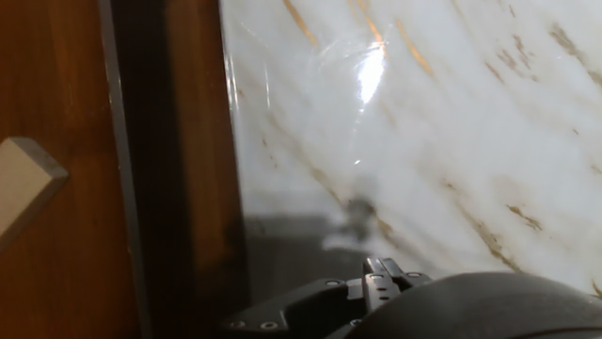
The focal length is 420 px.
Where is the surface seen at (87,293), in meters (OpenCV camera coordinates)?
(-0.097, 0.054, 0.188)

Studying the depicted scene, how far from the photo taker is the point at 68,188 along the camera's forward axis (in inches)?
7.25

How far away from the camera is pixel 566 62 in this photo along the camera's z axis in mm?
440

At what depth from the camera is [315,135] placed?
451 mm

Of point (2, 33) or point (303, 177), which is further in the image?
point (303, 177)

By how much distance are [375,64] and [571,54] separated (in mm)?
201

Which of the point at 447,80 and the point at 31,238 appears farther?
the point at 447,80

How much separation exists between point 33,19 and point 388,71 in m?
0.334

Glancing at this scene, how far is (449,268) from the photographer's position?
46.0 cm

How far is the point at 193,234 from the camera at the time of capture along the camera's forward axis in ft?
1.462

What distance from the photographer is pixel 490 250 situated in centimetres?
45.7

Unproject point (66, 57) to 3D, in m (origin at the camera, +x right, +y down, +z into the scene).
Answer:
(-0.101, -0.048, 0.180)

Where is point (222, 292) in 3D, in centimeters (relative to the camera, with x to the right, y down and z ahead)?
(-9.0, 12.8, 45.2)

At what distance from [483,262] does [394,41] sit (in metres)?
0.252

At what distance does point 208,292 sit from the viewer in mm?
452

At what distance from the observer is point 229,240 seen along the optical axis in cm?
44.9

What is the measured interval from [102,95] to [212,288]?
313 mm

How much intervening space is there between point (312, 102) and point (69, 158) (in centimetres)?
29.4

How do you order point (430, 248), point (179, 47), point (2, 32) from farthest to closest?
point (430, 248)
point (179, 47)
point (2, 32)

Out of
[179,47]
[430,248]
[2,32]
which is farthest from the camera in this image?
[430,248]

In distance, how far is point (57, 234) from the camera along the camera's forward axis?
18.6 cm

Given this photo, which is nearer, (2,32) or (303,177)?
(2,32)

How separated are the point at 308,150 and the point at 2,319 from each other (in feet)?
1.013
